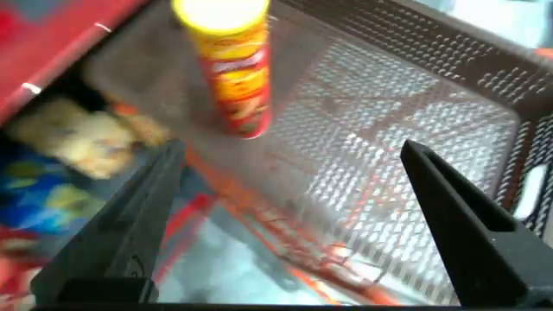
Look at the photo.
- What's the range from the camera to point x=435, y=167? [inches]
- About 4 in.
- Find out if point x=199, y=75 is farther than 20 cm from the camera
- Yes.
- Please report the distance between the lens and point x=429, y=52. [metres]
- Its depth is about 0.45 m.
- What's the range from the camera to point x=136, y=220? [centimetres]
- 8 cm from the camera.
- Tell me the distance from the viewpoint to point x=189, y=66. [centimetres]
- Looks like 44 cm.
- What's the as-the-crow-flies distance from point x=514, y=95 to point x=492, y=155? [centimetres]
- 10 cm
